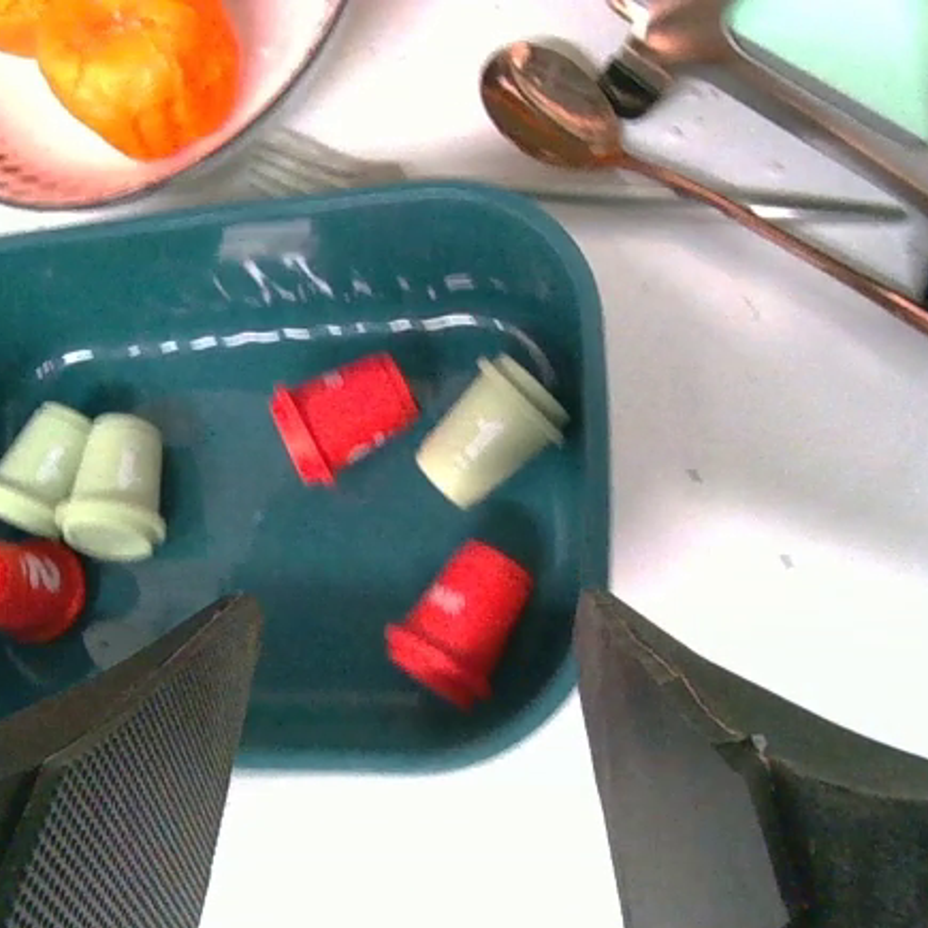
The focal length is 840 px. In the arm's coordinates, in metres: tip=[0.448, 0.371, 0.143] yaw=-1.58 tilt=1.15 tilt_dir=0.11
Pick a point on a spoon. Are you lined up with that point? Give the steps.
Spoon: at (545, 101)
Spot straight below the gripper: (484, 662)
Error right in the picture ≈ 0.025 m
Error up in the picture ≈ 0.187 m
Picture right, in the arm's axes = (cos(yaw), sin(yaw)) = (cos(-1.58), sin(-1.58)) = (-0.009, -1.000)
Picture up, in the arm's axes = (-sin(yaw), cos(yaw)) = (1.000, -0.009)
Move = error right × picture right + error up × picture up = 0.025 × (-0.009, -1.000) + 0.187 × (1.000, -0.009) = (0.187, -0.027) m
New position = tip + move = (0.448, 0.371) + (0.187, -0.027) = (0.635, 0.344) m
Length of the move = √(0.187² + (-0.027)²) = 0.189 m
Lined up (within 0.02 m)? 0.189 ≥ 0.02, so no
